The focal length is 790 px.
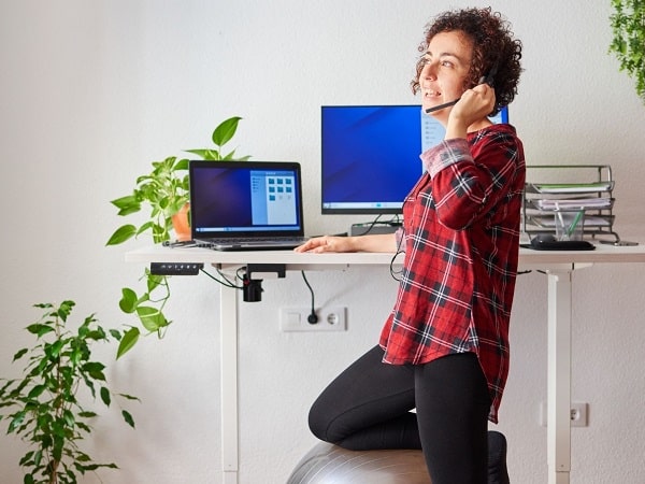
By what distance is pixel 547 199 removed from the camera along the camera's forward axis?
2.28 meters

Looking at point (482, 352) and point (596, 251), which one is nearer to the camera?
point (482, 352)

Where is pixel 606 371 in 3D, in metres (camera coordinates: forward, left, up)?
(2.75, -0.97, -0.44)

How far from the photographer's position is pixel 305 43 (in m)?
2.68

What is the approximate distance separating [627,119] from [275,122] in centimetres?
118

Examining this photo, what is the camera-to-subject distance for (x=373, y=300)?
2.73 metres

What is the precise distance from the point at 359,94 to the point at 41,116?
1.08 meters

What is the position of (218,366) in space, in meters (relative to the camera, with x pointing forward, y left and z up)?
(2.72, 0.36, -0.43)

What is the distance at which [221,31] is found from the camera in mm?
2675

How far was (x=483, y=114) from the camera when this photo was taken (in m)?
1.52

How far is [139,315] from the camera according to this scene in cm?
253

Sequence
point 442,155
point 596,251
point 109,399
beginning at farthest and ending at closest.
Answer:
point 109,399
point 596,251
point 442,155

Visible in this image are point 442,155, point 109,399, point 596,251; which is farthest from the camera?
point 109,399

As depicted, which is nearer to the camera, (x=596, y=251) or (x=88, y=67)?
(x=596, y=251)

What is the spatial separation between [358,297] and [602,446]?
99 centimetres

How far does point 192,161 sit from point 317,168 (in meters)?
0.52

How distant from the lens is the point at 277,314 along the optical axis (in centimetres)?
273

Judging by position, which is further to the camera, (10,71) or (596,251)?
(10,71)

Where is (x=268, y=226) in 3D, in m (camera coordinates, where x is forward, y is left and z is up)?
(2.39, 0.16, 0.05)

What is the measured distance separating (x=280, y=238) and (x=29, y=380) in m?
0.90

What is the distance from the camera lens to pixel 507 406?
108 inches

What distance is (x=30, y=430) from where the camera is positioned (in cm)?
266

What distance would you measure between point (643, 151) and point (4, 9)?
2204 millimetres
